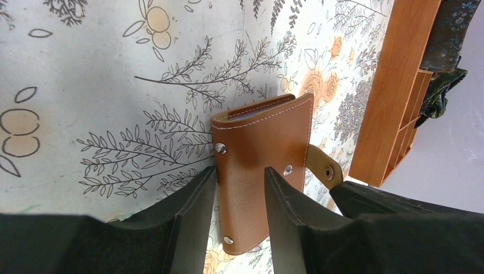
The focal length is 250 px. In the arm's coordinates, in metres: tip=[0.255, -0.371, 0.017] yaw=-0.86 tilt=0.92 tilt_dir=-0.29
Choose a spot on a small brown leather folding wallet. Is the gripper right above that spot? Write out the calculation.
Small brown leather folding wallet: pixel (262, 129)
Going straight down, the gripper lands at: (239, 170)
Gap right in the picture ≈ 0.013 m
Gap up in the picture ≈ 0.024 m
Picture right, in the arm's axes = (cos(yaw), sin(yaw)) = (cos(-0.86), sin(-0.86)) = (0.652, -0.758)
Picture up, in the arm's axes = (-sin(yaw), cos(yaw)) = (0.758, 0.652)
Move = gap right × picture right + gap up × picture up = 0.013 × (0.652, -0.758) + 0.024 × (0.758, 0.652) = (0.027, 0.006) m
New position = tip + move = (0.255, -0.371) + (0.027, 0.006) = (0.282, -0.365) m
Distance to move = √(0.027² + 0.006²) = 0.028 m
Lined up (within 0.02 m)? 0.028 ≥ 0.02, so no
